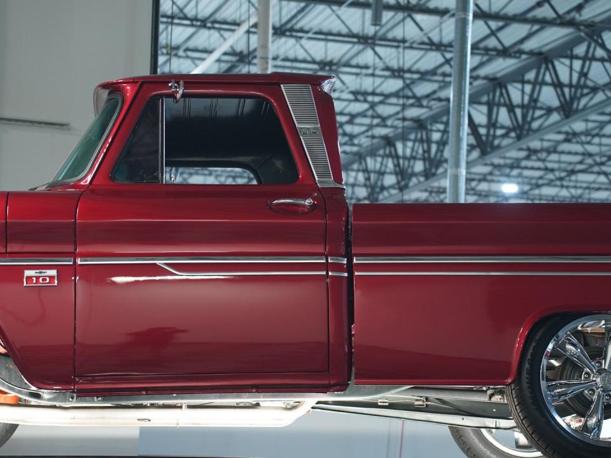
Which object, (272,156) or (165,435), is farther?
(165,435)

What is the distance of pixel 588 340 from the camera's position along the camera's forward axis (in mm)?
3984

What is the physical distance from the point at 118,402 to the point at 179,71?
67.1ft

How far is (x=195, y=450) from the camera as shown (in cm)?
636

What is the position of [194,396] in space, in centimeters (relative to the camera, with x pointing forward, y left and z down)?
(375, 52, 79)

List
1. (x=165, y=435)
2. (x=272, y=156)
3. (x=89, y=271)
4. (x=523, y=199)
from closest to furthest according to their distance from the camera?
(x=89, y=271) → (x=272, y=156) → (x=165, y=435) → (x=523, y=199)

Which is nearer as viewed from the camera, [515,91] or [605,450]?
[605,450]

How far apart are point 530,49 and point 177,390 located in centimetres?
2030

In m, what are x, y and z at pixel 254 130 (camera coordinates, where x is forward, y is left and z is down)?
(4.36, 0.28, -0.54)

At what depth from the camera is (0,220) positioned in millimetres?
3674

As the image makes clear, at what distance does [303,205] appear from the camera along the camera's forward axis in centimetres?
376

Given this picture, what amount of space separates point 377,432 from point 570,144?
26713mm

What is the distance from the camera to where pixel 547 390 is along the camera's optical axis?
377 centimetres

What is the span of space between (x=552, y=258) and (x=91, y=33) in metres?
5.59

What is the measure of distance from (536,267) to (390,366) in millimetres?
824

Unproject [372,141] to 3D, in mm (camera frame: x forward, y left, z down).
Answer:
(31001, -2631, -3428)

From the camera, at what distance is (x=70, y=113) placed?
25.4 feet

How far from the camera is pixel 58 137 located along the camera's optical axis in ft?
25.2

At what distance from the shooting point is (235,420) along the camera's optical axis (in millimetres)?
4346

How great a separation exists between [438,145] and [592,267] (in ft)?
85.1

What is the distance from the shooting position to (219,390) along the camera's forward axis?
371 cm

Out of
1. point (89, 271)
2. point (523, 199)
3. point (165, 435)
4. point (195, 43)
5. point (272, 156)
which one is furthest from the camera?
point (523, 199)

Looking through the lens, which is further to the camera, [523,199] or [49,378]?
[523,199]
